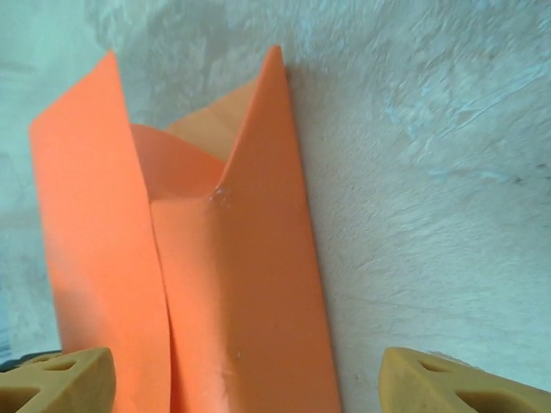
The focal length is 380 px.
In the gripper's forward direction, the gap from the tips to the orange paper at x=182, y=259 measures 4 cm.
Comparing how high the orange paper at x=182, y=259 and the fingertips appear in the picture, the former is higher.
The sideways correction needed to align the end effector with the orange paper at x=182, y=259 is 2 cm left.
